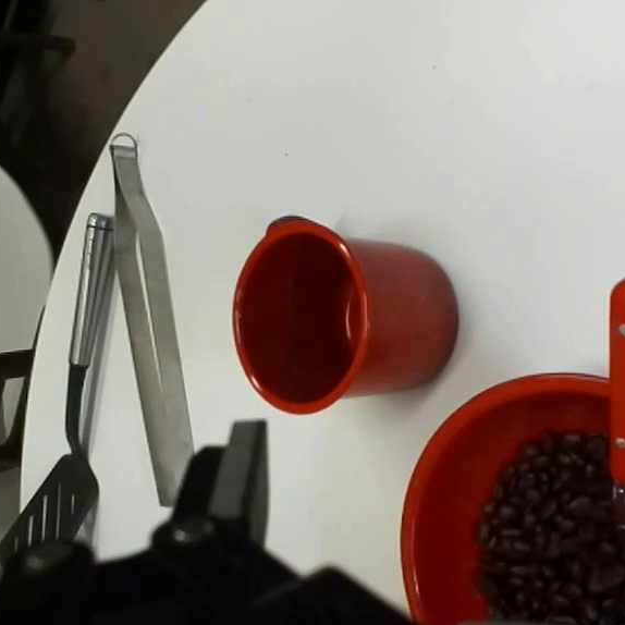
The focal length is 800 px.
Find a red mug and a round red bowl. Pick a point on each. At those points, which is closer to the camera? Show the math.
Red mug: at (305, 301), depth ≈ 44.3 cm
Round red bowl: at (552, 402), depth ≈ 35.7 cm
Compare the depths: 35.7 < 44.3
Answer: round red bowl
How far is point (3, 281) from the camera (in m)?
1.591
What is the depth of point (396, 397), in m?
0.448
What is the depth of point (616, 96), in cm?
35.1
